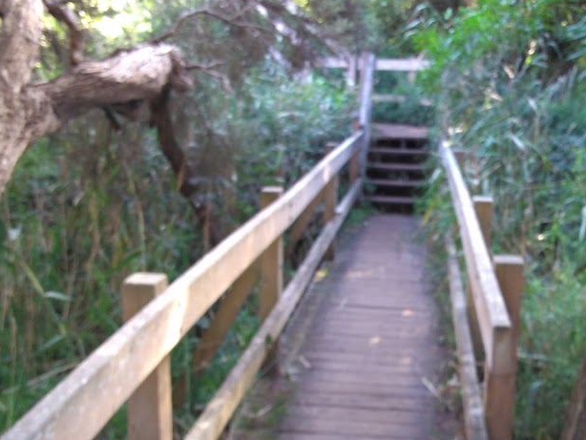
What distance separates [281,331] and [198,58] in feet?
8.13

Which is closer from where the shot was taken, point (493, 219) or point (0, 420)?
point (0, 420)

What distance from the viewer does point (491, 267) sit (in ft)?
10.9

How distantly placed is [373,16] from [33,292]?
4107 millimetres

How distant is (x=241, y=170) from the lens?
7091 mm

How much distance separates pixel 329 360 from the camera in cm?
472

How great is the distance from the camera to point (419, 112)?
13.9 metres

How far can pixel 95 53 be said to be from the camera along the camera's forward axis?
5175mm

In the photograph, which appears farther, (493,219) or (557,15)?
(557,15)

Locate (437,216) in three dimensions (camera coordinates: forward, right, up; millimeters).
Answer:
(7679, 1438, 39)

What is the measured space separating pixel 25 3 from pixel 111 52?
59.3 inches

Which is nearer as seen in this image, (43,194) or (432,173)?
(43,194)

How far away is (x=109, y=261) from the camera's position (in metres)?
5.23

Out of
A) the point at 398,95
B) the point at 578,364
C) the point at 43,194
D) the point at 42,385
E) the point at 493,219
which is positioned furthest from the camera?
the point at 398,95

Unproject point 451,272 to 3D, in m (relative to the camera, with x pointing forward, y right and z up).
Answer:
(5.46, 1.13, -0.37)

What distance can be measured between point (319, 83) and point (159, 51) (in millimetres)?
6819

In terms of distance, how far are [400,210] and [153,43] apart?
717cm

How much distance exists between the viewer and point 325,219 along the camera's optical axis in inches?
295

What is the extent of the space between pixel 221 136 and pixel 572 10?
5.00m

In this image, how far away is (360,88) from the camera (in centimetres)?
1279

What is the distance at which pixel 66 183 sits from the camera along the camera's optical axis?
531 cm

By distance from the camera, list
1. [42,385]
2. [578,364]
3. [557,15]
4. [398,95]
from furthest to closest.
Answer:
[398,95] > [557,15] > [42,385] > [578,364]

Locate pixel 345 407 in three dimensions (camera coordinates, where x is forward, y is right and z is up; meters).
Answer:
(4.06, 0.28, -0.99)
